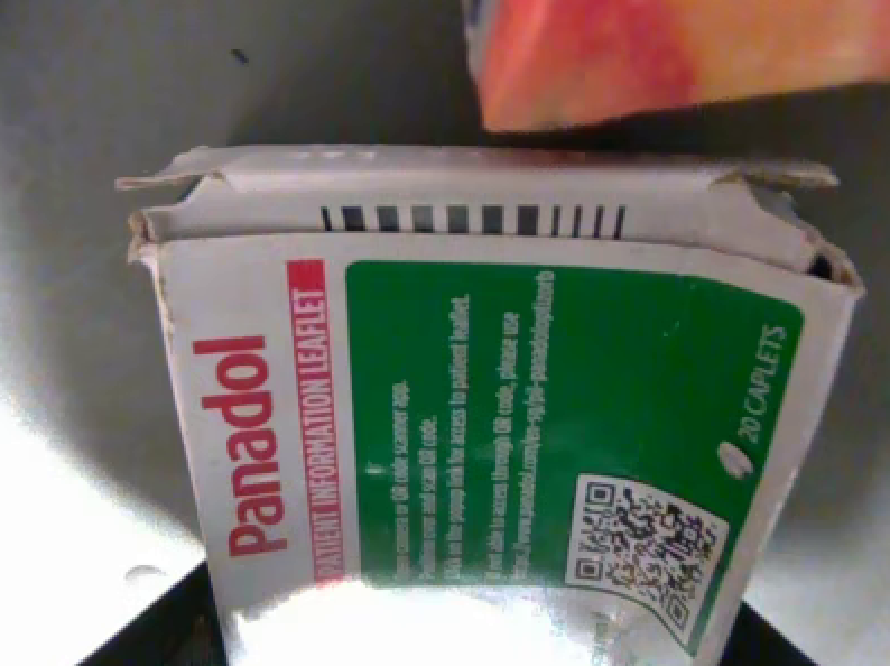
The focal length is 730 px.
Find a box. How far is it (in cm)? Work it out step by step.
Pixel: (503, 339)
Opposite edges: (183, 430), (813, 427)
Apparent size = sqrt((813 - 183)^2 + (430 - 427)^2) = 630 px
Physical size: about 5.1 cm
Depth = focal length * physical size / apparent size = 730 * 5.1 / 630 = 5.9 cm
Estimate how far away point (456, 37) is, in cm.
6.6
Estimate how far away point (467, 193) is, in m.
0.054
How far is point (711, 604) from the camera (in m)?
0.065
